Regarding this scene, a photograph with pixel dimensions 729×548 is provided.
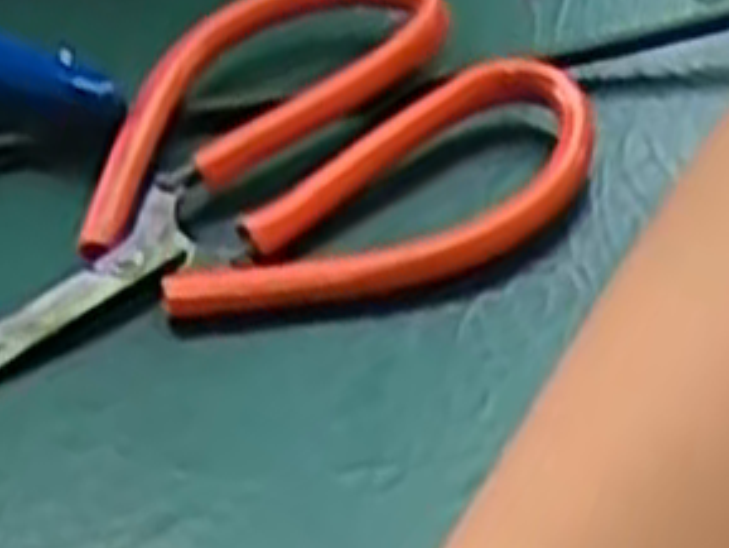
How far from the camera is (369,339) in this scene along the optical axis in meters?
0.31

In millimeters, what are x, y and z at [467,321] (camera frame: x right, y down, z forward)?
(17, 8, 307)

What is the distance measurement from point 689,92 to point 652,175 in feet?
0.09

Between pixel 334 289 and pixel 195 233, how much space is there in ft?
0.10

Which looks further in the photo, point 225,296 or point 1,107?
point 1,107

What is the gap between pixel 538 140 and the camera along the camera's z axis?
34.1 centimetres

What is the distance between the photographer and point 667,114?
34.5 cm

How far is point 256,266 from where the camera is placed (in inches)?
12.49

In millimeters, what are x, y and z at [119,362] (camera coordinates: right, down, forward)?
(-39, 14, 307)

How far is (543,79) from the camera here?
335 millimetres

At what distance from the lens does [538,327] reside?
1.008 ft

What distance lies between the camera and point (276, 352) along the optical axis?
30.5 cm

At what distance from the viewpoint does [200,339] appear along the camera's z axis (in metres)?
0.31

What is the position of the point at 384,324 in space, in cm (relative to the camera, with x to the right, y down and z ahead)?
(0.3, 0.8, 30.8)

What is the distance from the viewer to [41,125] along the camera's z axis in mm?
349

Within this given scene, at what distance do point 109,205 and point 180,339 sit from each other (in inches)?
1.24

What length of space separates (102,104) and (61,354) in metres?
0.06

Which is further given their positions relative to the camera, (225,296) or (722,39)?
(722,39)

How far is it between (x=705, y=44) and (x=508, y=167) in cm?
4.4

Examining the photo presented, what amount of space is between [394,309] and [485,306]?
0.048 ft
